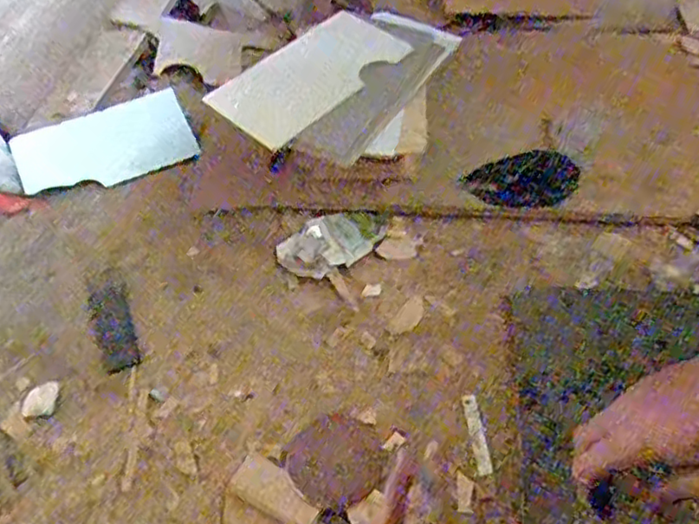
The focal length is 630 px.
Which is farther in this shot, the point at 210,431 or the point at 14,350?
the point at 14,350

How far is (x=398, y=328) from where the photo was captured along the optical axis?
740 mm

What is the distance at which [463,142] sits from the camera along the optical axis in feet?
2.771

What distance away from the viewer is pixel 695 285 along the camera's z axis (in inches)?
29.56

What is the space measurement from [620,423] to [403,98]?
17.24 inches

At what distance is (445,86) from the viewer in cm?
83.3

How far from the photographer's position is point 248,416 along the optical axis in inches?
27.21

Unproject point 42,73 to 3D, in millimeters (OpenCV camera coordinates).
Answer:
(-456, -281, 947)

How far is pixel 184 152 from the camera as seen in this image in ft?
2.921

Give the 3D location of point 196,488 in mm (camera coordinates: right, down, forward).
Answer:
(-159, 235, 657)

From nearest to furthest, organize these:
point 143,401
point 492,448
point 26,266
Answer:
point 492,448
point 143,401
point 26,266

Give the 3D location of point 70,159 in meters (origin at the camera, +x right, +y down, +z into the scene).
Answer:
(-0.382, -0.140, 0.872)

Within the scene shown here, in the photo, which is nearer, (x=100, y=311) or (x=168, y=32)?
(x=100, y=311)

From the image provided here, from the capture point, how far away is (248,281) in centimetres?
79.1

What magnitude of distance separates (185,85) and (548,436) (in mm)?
696

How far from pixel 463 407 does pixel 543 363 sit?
0.323 feet

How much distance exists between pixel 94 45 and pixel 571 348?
2.631ft

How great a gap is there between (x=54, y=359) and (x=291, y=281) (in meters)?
0.299

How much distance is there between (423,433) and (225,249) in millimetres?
344

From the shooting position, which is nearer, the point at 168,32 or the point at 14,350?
the point at 14,350

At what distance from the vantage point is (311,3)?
100.7 cm

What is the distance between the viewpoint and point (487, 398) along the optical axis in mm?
682

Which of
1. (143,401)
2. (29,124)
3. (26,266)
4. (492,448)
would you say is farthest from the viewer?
(29,124)
